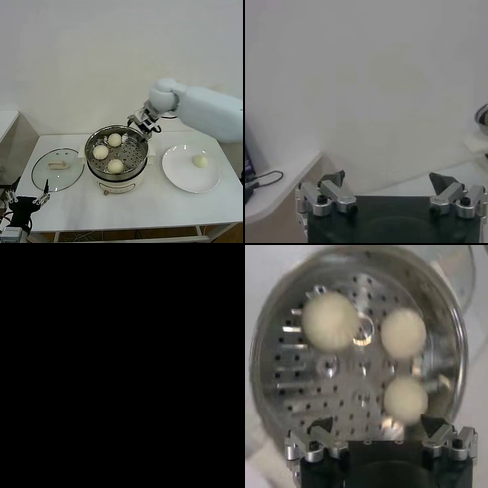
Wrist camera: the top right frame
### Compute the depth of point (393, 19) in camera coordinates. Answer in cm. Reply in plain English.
Point (393, 19) appears at a camera distance of 64.2 centimetres.

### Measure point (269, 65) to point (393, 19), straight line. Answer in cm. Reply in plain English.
Between point (269, 65) and point (393, 19), the distance is 43.5 centimetres.

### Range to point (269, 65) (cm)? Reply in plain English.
The camera's distance to point (269, 65) comes out to 74.5 centimetres.

